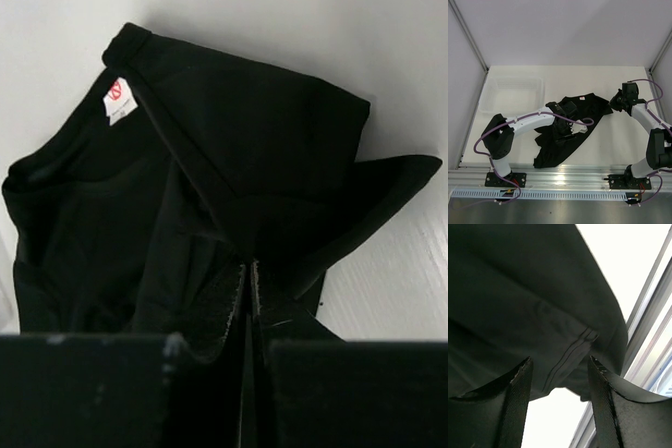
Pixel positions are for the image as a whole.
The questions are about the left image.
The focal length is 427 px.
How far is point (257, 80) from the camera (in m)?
0.213
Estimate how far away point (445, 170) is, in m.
0.202
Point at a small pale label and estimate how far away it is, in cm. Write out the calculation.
Location: (119, 97)
Edges: (112, 85), (123, 117)
Size in the image = sqrt((123 - 112)^2 + (117 - 85)^2) = 34 px
True size: about 2.3 cm
Distance from the camera = focal length * true size / size in the image = 427 * 2.3 / 34 = 28.9 cm
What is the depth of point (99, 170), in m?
0.320
